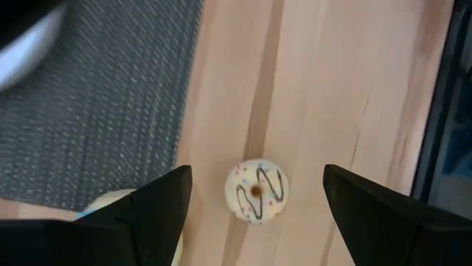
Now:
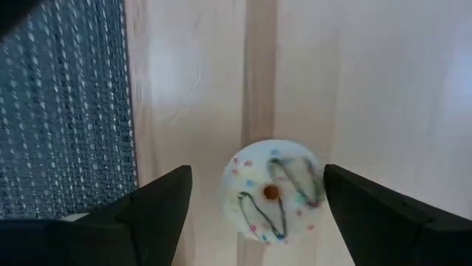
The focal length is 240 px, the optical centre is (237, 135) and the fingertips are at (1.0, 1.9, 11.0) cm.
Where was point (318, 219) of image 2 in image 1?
[281, 209]
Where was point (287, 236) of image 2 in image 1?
[262, 217]
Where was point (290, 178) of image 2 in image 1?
[268, 181]
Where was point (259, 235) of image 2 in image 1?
[246, 214]
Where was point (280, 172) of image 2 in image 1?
[262, 177]
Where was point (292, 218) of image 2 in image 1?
[266, 206]
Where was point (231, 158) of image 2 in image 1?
[235, 165]
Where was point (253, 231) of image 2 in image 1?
[242, 211]
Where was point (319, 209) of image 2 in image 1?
[282, 203]
